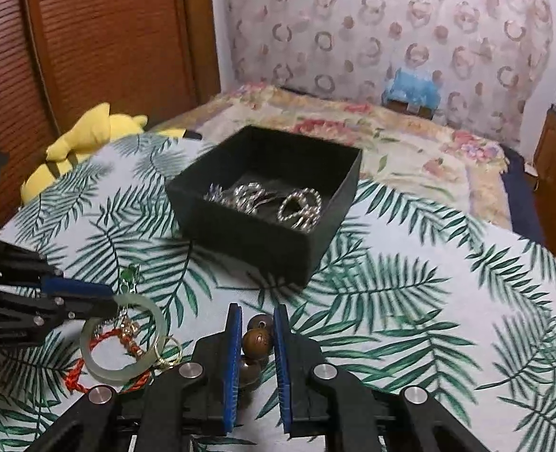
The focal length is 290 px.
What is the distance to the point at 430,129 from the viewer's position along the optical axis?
1.119m

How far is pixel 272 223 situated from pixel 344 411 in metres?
0.136

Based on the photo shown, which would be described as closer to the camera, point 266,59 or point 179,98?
point 179,98

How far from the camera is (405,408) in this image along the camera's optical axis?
62mm

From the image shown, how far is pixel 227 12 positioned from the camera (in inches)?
71.02

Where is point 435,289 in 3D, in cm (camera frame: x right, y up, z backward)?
(12.8, -4.9, -21.0)

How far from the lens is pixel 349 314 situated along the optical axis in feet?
0.651

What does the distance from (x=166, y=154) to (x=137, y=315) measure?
0.254 meters

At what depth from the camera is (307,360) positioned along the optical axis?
86 millimetres

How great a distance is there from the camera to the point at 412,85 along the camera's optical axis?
1606 millimetres

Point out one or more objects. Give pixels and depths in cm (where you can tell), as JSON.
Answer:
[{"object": "jade bangle", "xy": [144, 301]}, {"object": "patterned wall", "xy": [378, 5], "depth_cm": 140.3}]

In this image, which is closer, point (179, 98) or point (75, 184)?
point (75, 184)

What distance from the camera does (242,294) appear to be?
21.5cm

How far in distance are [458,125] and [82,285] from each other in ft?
6.921

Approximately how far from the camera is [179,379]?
2.76 inches

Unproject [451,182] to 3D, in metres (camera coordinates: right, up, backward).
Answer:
(0.570, 0.149, -0.835)

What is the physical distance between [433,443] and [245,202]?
25.1 cm

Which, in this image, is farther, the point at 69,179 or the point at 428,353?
the point at 69,179
